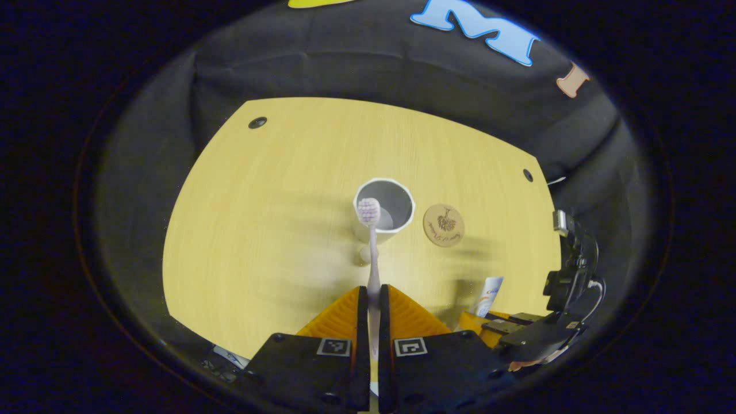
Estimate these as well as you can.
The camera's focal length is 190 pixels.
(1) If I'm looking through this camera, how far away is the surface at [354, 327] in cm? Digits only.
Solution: 7.8
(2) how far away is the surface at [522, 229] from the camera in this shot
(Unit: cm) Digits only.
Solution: 28.0
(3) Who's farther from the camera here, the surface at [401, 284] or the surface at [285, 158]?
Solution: surface at [285, 158]
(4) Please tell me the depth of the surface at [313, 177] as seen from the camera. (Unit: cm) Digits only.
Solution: 27.0
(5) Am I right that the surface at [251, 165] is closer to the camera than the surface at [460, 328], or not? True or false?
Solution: False
